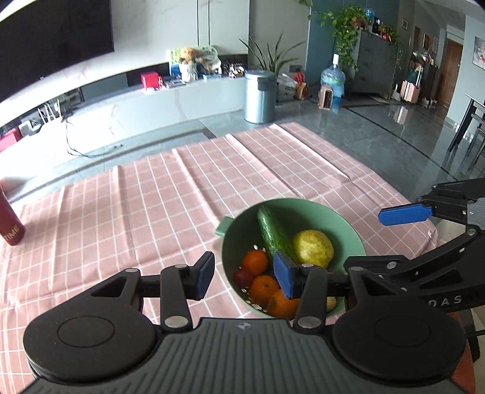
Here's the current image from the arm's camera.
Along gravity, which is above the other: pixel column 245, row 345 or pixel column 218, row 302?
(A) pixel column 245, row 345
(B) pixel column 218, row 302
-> A
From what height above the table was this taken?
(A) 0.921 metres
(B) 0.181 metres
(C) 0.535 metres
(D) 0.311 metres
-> D
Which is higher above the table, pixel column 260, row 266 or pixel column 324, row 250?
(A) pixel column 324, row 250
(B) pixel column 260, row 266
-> A
